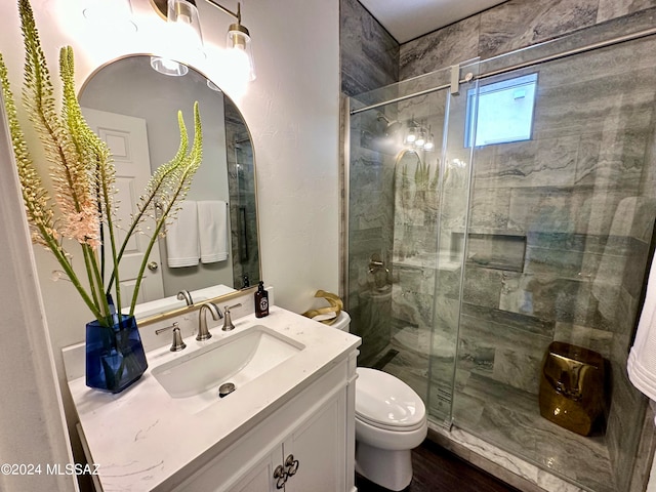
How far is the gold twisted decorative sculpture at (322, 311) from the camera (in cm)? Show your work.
Opposite edges: (334, 293), (317, 321)
Real span ≈ 18.6 cm
Span in the image = √((334 - 317)² + (321 - 293)²) = 33 px
Focal length ≈ 270 px
Depth = focal length × real span / span in the image = 270 × 18.6 / 33 = 152.2 cm
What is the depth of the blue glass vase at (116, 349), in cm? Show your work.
Opposite edges: (116, 314), (116, 393)
Real span ≈ 21.3 cm
Span in the image = 393 - 314 = 79 px
Depth = focal length × real span / span in the image = 270 × 21.3 / 79 = 72.8 cm
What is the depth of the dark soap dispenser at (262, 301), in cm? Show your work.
Opposite edges: (261, 280), (262, 317)
Real span ≈ 16.7 cm
Span in the image = √((262 - 261)² + (317 - 280)²) = 37 px
Depth = focal length × real span / span in the image = 270 × 16.7 / 37 = 121.9 cm
